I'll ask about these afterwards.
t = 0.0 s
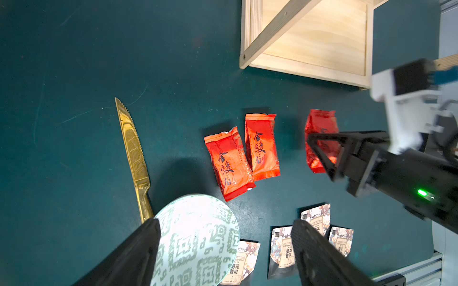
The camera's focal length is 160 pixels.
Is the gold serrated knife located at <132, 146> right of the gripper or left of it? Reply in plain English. To reach the gold serrated knife located at <132, 146>, the hand has to go left.
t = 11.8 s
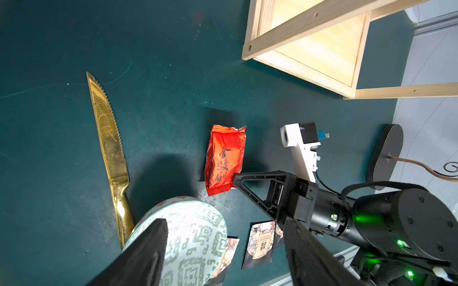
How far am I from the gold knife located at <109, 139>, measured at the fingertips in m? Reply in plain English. Distance from the fingertips to the gold knife located at <109, 139>: 0.159 metres.
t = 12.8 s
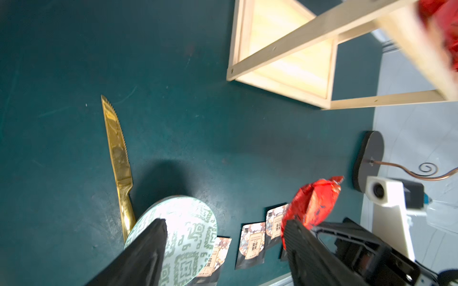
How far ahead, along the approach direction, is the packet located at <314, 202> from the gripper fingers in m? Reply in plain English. The approach depth from the fingertips to the packet located at <314, 202> is about 0.064 metres.
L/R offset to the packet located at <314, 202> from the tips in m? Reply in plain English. To line the gripper up with the packet located at <314, 202>, it needs to move 0.096 metres right.
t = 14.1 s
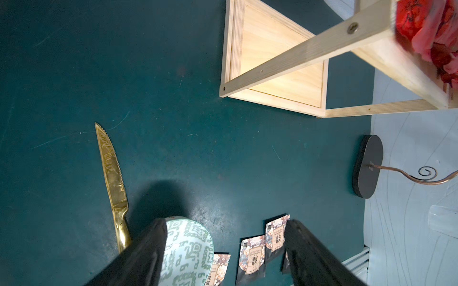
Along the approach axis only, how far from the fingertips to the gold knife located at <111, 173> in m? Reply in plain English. Moving straight along its axis, the tool tip reaches the level of the gold knife located at <111, 173> after 0.112 metres.
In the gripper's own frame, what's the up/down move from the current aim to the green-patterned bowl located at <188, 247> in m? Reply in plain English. In the tool frame, the up-or-down offset from the tool line to the green-patterned bowl located at <188, 247> is 0.174 metres down.
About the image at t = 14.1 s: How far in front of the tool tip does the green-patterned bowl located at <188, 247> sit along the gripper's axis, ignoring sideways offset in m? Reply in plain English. The green-patterned bowl located at <188, 247> lies ahead of the gripper tips, along the gripper axis, by 0.093 metres.
